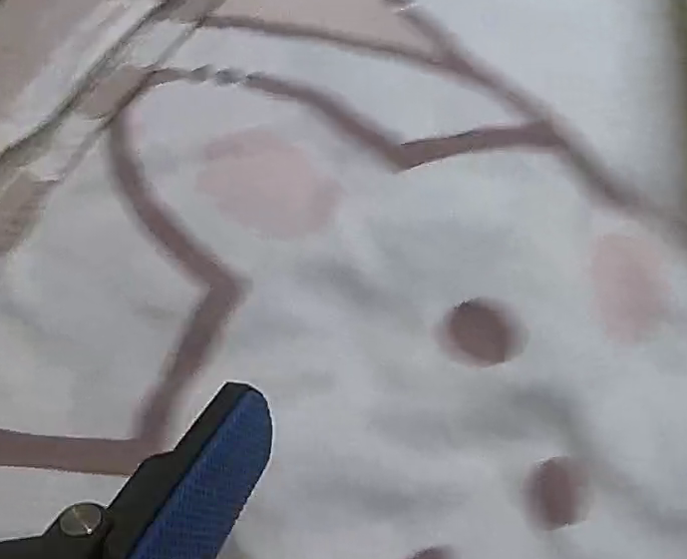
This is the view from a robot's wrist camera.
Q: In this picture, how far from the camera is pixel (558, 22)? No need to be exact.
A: 29 cm.
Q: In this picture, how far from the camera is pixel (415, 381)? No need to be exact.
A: 18 cm.
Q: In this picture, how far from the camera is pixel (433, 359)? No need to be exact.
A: 18 cm.
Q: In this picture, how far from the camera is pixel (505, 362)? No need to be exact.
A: 18 cm.
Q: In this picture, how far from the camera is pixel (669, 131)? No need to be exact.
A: 24 cm.
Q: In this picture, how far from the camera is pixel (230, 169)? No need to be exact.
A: 23 cm.
